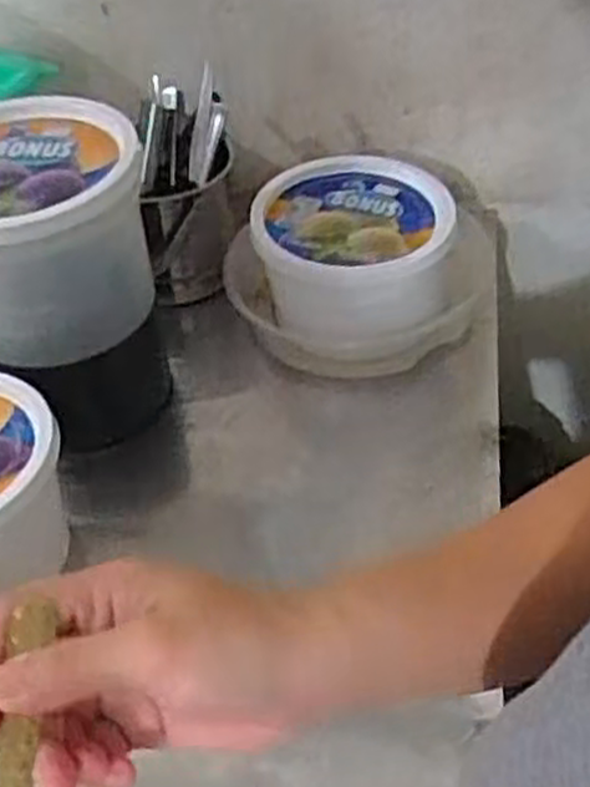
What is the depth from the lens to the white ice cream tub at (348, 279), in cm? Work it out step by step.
Opposite edges: (224, 267), (491, 267)
True size across the line of sight ~ 23.6 cm
Apparent size = 491 - 224 = 267 px
Focal length ~ 990 px
Distance from the camera = focal length * true size / apparent size = 990 * 23.6 / 267 = 87.5 cm
